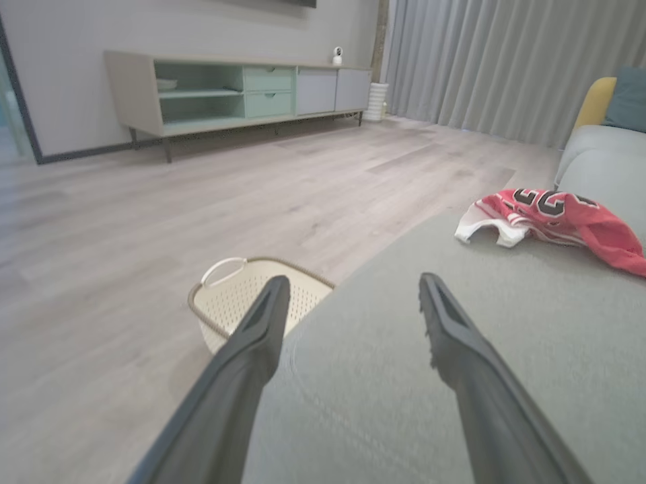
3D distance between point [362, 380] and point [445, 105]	3.98 metres
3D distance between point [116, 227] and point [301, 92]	1.68 metres
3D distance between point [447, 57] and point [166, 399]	3.96 metres
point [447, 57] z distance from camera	3.44 metres
